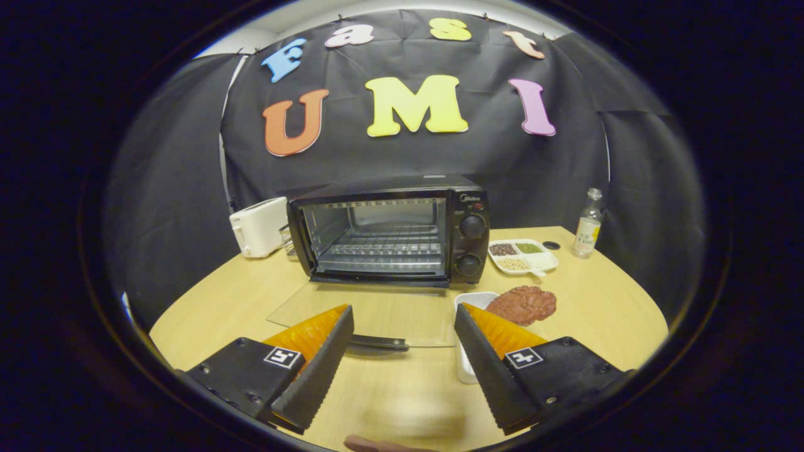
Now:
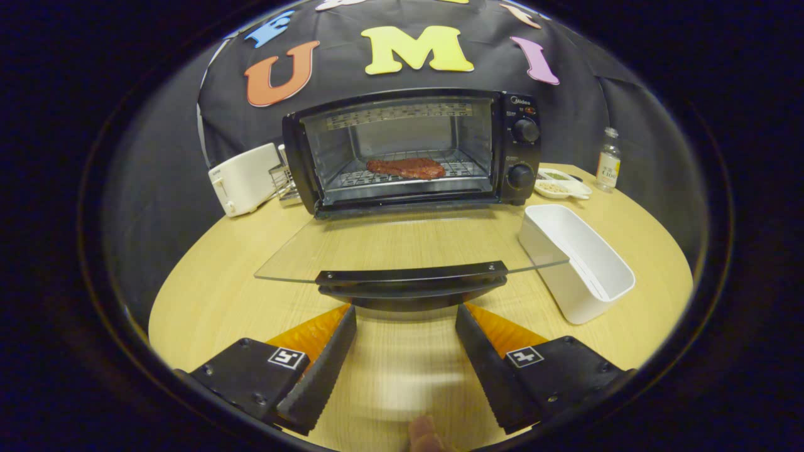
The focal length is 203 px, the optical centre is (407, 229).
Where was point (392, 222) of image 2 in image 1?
[365, 291]
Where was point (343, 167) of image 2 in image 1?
[337, 238]
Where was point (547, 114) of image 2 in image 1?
[539, 172]
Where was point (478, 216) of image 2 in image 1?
[432, 294]
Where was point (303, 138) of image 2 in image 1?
[301, 221]
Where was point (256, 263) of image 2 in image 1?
[265, 305]
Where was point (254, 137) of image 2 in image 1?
[271, 186]
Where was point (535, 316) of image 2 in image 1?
[438, 374]
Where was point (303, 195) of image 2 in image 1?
[302, 262]
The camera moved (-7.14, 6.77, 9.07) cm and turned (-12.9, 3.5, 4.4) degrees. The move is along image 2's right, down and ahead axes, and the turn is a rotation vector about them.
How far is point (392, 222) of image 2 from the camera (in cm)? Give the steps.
In image 1: (365, 291)
Lens distortion: too large to triangulate
Depth by eye ≈ 27.8 cm
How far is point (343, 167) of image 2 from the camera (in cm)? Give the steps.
In image 1: (337, 238)
Lens distortion: too large to triangulate
Depth by eye ≈ 34.0 cm
